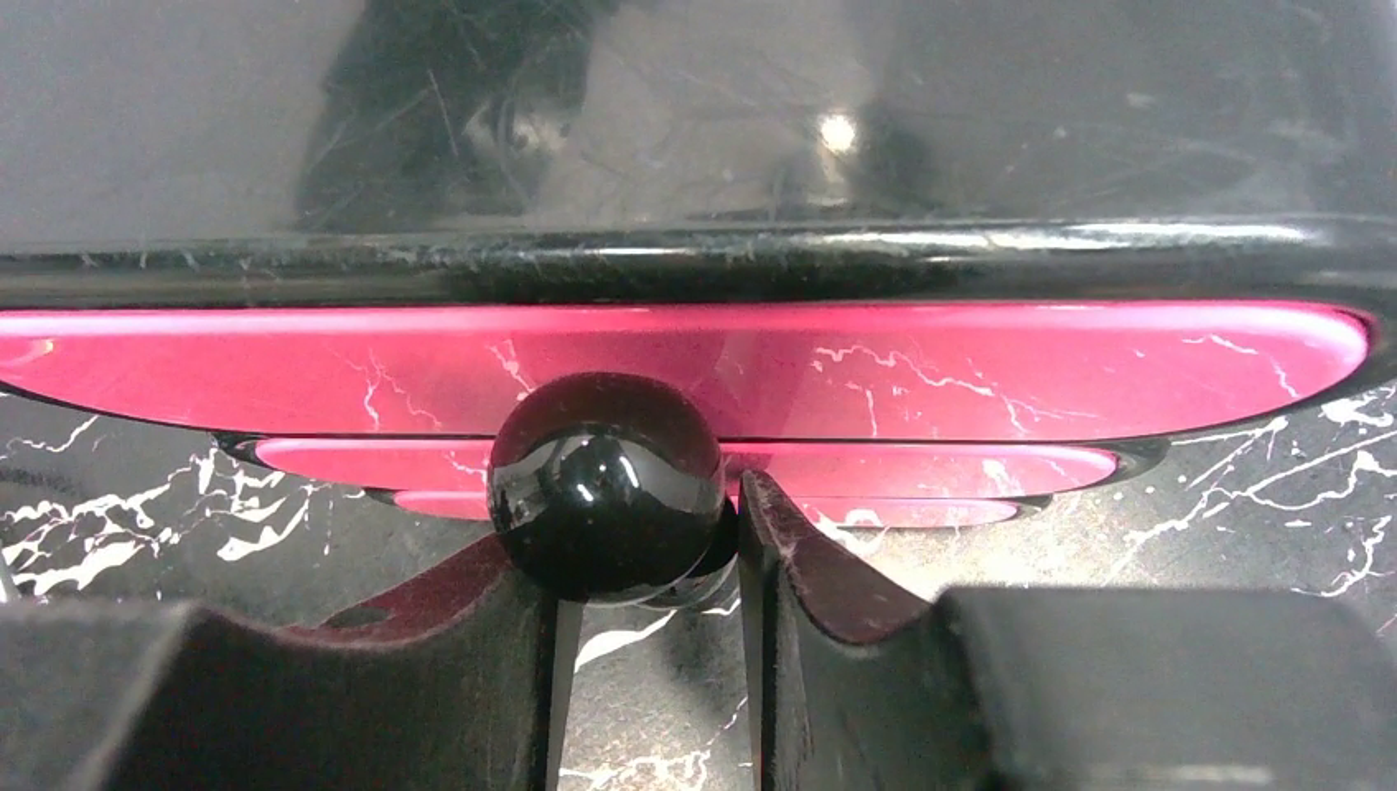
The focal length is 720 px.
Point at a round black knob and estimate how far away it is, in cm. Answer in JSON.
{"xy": [608, 501], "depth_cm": 9.2}
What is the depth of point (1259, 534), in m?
0.23
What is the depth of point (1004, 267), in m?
0.08
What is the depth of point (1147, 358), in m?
0.10
